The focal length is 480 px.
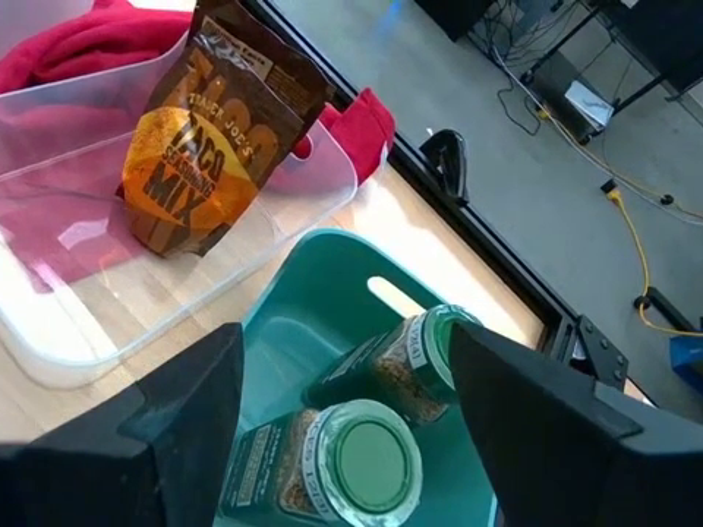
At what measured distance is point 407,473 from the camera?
6.93 inches

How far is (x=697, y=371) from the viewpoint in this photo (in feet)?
7.61

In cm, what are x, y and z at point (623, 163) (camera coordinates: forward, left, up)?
(315.3, -169.9, 63.3)

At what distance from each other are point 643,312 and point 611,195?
2.457 ft

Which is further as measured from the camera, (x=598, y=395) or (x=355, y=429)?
(x=355, y=429)

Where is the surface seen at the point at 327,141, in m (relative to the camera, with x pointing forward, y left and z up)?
(0.286, 0.015, 0.074)

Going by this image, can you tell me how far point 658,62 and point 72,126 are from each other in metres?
4.00

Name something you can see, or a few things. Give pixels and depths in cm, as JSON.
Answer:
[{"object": "brown packet", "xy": [205, 139], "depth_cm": 22.7}, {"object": "teal bin", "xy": [311, 293], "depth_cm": 29.4}]

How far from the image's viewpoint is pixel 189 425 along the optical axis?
0.07m

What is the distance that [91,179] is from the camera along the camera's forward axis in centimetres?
27.5

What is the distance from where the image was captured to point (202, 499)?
0.07 meters

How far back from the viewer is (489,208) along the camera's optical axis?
2.10 metres

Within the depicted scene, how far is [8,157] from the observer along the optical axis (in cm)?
24.2

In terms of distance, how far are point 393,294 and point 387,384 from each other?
0.07 meters

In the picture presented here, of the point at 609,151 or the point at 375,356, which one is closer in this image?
the point at 375,356

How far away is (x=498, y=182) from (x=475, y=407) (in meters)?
2.27

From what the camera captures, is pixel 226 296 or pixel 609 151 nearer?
pixel 226 296

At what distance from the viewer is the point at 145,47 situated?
0.27 m
